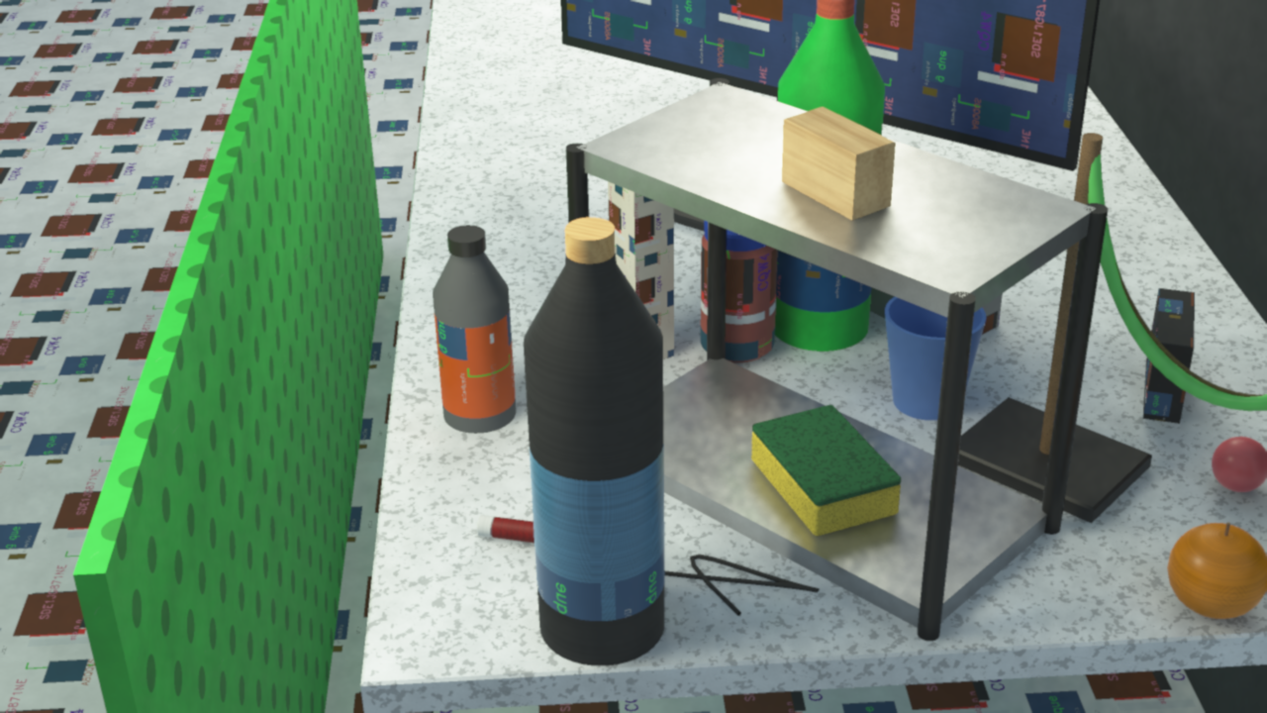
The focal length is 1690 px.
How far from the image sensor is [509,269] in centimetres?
161.9

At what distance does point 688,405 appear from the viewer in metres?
1.383

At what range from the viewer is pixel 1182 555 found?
1.161 metres

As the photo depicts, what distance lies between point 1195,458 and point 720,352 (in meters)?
0.395

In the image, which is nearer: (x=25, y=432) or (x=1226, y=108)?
(x=1226, y=108)

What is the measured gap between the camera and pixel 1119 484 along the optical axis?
1.288m

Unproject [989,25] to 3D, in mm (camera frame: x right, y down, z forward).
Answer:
(314, -292, 1487)

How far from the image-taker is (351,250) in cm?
246.0

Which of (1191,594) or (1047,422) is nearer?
(1191,594)

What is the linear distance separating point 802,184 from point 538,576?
32.0 centimetres

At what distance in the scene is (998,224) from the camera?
110.7cm

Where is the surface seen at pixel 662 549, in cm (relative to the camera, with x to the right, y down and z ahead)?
(2.0, 12.9, 113.3)

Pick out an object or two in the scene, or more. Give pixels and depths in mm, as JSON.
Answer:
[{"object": "ball", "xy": [1240, 463], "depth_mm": 1275}]

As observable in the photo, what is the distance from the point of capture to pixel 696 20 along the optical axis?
65.66 inches

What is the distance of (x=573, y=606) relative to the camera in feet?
3.680

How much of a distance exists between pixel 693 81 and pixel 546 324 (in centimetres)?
102.6

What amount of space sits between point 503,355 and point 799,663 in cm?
36.8
